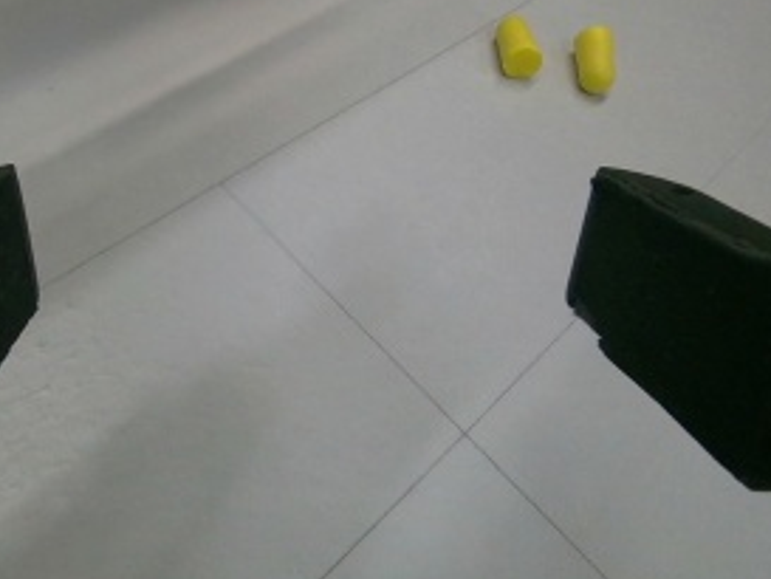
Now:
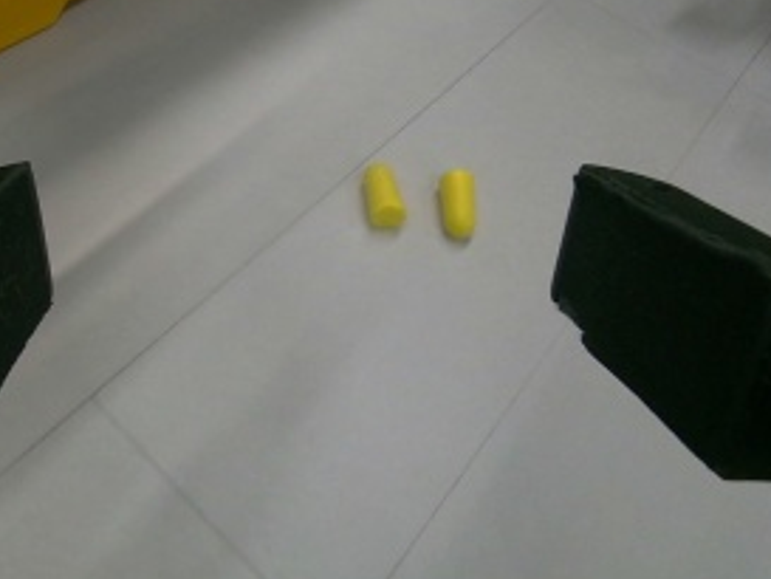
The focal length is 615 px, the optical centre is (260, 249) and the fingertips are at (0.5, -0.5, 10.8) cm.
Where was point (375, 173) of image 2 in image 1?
[511, 23]
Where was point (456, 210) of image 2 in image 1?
[594, 63]
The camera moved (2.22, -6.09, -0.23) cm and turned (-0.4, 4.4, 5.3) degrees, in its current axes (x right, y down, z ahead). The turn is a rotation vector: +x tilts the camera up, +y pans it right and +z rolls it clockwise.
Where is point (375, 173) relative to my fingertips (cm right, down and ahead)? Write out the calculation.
Match in image 1: (511, 23)
Lens distortion: small
With the camera's turn undone = (511, 23) rotated by (0.4, -4.4, -5.3) degrees = (437, 5)
Parallax in y = 5 - 173 = -168 px
Pixels from centre = 5 - 249 = -244 px
Depth = (focal length * move down - pixels from centre * move ahead) / parallax = (615 * (-6.09) - (-244) * (-0.23)) / (-168) = (-3745.35 - 56.12) / (-168) = -3801.47 / (-168) = 22.6 cm
Right of the camera = (x - centre x) * depth / focal length = (375 - 260) * 22.6 / 615 = 4.2 cm
Down from the camera = (y - centre y) * depth / focal length = (173 - 249) * 22.6 / 615 = -2.8 cm
Offset = (right, down, depth) - fingertips = (4.2, -2.8, 22.6) - (0.5, -0.5, 10.8) = (3.7, -2.3, 11.8) cm
Between the fingers? no
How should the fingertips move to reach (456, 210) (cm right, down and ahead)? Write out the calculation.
Match in image 1: (594, 63)
Lens distortion: small
With the camera's turn undone = (594, 63) rotated by (0.4, -4.4, -5.3) degrees = (518, 38)
Parallax in y = 38 - 210 = -172 px
Pixels from centre = 38 - 249 = -211 px
Depth = (focal length * move down - pixels from centre * move ahead) / parallax = (615 * (-6.09) - (-211) * (-0.23)) / (-172) = (-3745.35 - 48.53) / (-172) = -3793.88 / (-172) = 22.1 cm
Right of the camera = (x - centre x) * depth / focal length = (456 - 260) * 22.1 / 615 = 7.0 cm
Down from the camera = (y - centre y) * depth / focal length = (210 - 249) * 22.1 / 615 = -1.4 cm
Offset = (right, down, depth) - fingertips = (7.0, -1.4, 22.1) - (0.5, -0.5, 10.8) = (6.5, -0.9, 11.3) cm
Between the fingers? no
